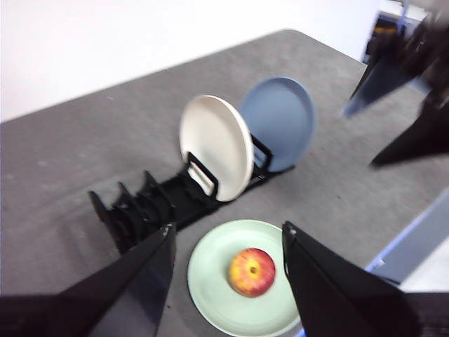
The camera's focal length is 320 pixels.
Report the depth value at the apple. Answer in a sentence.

Seen from the camera, the apple lies at a depth of 9.2 cm.

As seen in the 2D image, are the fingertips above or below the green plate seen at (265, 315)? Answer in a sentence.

The fingertips appear above the green plate seen at (265, 315) in the 2D image.

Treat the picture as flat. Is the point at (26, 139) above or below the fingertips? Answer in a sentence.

In the picture, the point at (26, 139) is above the fingertips.

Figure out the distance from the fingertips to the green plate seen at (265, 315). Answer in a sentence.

The green plate is located 5.7 cm from the end effector's fingertips.

